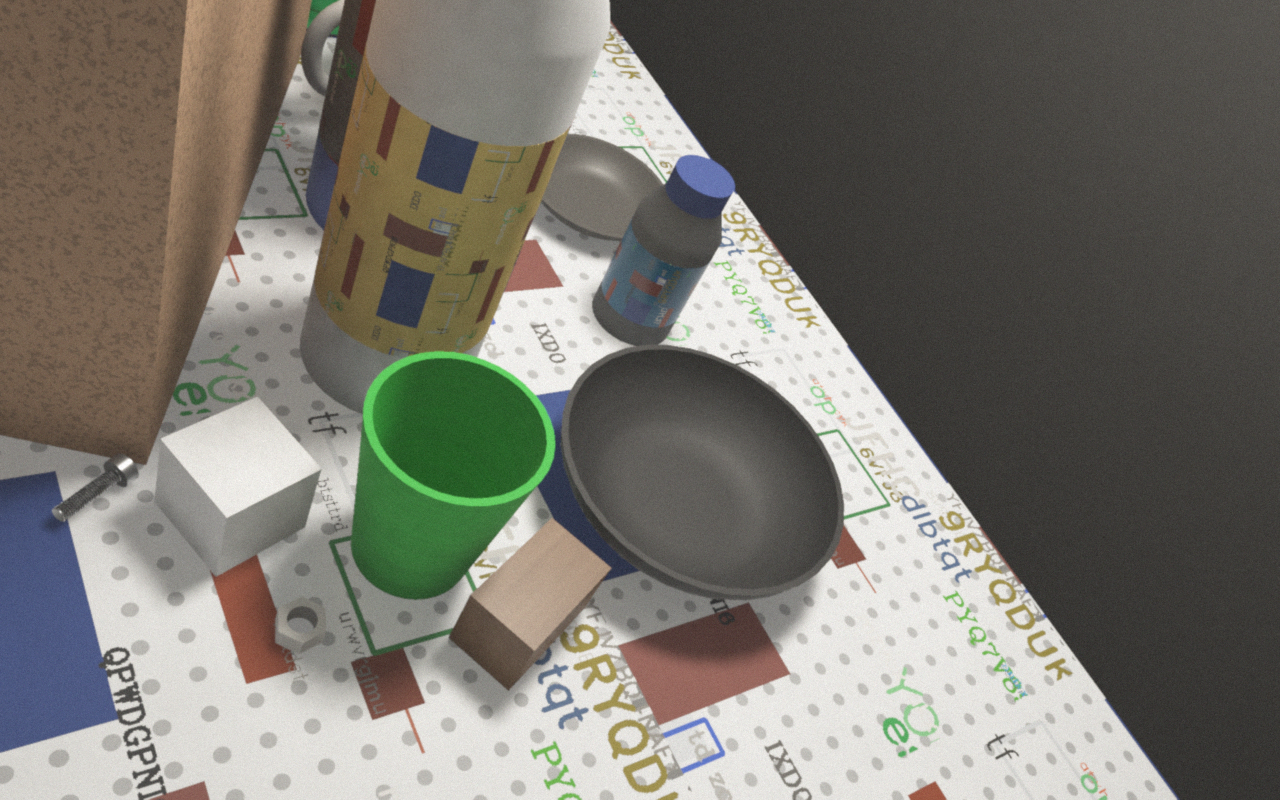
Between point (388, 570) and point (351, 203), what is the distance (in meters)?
0.135

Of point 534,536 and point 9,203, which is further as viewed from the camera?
point 534,536

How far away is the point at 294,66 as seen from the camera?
58.0 centimetres

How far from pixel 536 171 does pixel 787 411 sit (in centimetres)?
19.1

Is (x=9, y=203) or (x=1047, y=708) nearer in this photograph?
(x=9, y=203)

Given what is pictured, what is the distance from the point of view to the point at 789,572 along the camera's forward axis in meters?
0.461

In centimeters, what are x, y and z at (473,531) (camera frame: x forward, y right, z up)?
(36.5, -5.7, -4.5)

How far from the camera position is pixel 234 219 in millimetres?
483

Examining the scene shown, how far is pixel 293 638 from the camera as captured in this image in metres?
0.370

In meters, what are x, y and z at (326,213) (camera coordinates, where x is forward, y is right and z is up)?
(0.509, -0.150, 0.089)

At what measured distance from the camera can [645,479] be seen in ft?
1.594

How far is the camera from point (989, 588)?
53.1 cm

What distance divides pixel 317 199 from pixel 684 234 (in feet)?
0.580

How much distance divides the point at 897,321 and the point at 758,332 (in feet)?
1.147

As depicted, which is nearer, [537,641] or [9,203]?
[9,203]

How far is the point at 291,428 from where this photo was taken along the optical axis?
0.436m

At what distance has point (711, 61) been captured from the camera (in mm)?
1053
